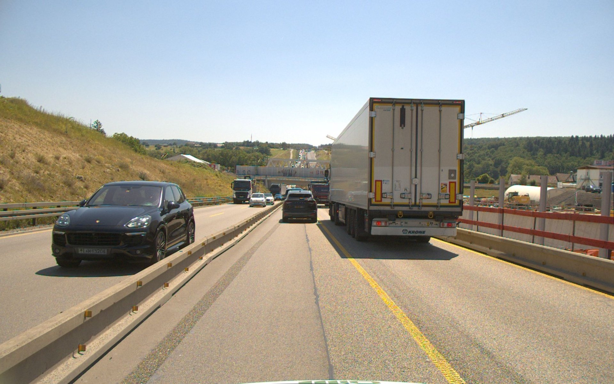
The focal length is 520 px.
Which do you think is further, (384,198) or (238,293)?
(384,198)

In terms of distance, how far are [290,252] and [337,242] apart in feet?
10.4

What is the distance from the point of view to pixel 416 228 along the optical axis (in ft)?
44.8

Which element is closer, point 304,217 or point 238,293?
point 238,293

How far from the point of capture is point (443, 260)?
11974 mm

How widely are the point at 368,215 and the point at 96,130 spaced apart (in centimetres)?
5384

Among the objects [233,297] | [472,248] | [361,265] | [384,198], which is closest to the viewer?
[233,297]

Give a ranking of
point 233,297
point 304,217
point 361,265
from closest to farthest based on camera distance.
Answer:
1. point 233,297
2. point 361,265
3. point 304,217

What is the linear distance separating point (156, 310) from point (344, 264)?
17.2ft

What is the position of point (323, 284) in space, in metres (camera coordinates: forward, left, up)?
(8.62, -0.19, -1.51)

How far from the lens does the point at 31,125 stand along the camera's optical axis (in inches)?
1714

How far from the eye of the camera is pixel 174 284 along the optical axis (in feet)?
24.7

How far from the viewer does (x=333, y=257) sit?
12.5m

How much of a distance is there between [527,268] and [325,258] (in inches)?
173

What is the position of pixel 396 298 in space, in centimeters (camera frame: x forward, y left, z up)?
(756, -124, -153)

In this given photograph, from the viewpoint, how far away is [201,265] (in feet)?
32.2

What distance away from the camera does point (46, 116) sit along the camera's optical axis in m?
49.6

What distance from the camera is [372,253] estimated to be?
43.4 feet

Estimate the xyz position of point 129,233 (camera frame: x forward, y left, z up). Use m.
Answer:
(10.02, 3.56, -0.82)

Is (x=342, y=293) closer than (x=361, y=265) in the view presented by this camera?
Yes

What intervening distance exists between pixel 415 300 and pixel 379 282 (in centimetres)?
153

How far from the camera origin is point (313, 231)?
20.3 meters

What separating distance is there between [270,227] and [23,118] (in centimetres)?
3122
